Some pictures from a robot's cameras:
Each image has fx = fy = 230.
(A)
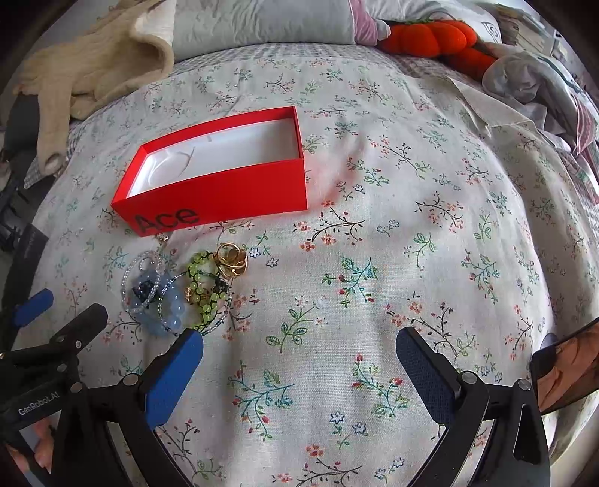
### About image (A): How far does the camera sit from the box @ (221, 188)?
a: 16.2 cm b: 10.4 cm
a: 16.2 cm

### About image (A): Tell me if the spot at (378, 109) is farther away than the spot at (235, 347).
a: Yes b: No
a: Yes

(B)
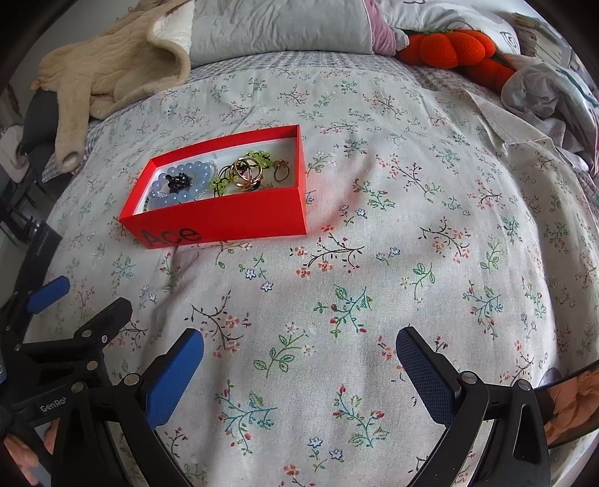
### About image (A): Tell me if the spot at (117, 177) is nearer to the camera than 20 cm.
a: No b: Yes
a: No

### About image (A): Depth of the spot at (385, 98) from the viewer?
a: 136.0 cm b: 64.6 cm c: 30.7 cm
c: 30.7 cm

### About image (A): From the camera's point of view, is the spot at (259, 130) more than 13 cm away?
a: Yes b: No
a: Yes

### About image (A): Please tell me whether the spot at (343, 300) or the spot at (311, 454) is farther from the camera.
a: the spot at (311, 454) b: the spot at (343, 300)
b: the spot at (343, 300)

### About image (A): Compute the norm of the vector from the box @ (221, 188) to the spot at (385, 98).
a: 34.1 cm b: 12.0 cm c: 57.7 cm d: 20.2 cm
a: 34.1 cm

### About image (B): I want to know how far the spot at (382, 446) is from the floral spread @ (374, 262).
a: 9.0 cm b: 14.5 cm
b: 14.5 cm

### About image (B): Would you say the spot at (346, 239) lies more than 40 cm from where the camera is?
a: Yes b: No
b: No

